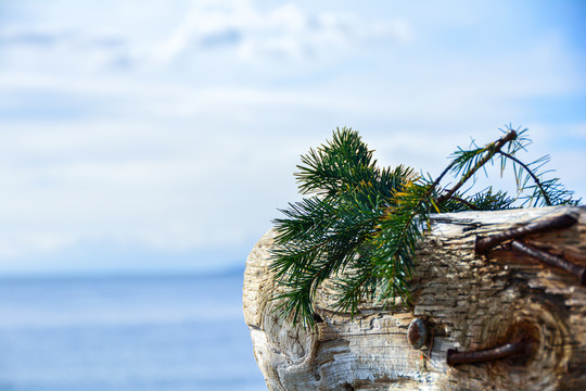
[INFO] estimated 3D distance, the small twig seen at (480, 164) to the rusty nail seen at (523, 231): 8cm
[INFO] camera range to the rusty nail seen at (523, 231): 68cm
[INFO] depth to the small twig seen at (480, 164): 73cm
